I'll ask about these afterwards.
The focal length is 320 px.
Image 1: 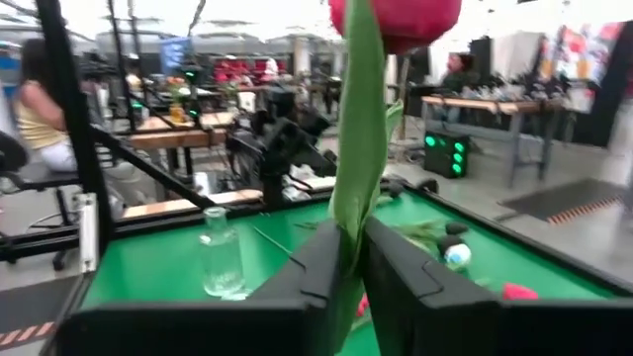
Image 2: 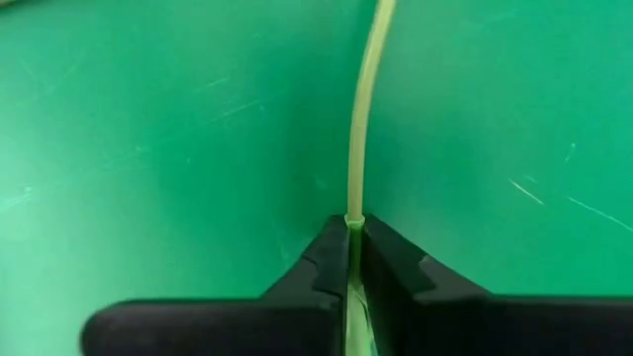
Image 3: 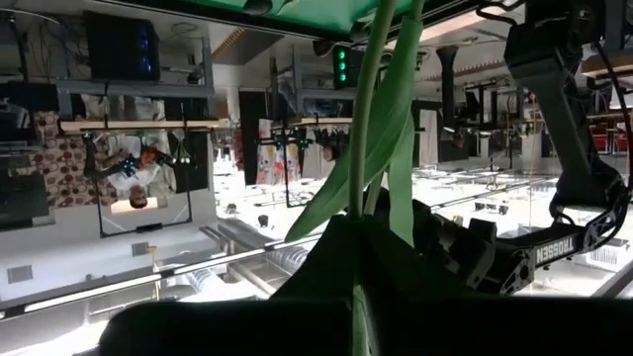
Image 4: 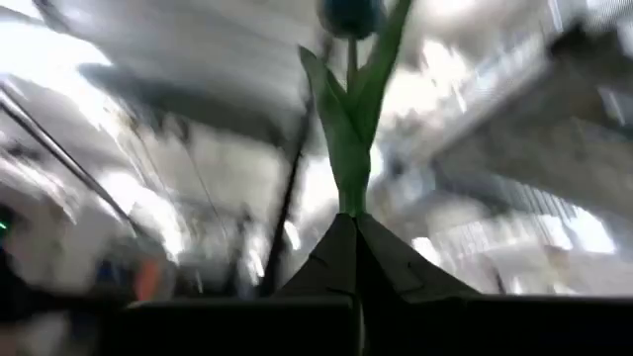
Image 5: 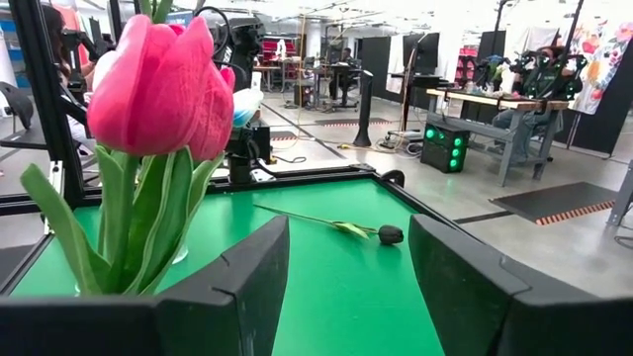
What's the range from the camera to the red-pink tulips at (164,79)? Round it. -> 0.1 meters.
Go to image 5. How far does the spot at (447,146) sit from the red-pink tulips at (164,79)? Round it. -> 3.8 meters.
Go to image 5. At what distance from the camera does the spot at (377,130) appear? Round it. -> 5.1 meters.
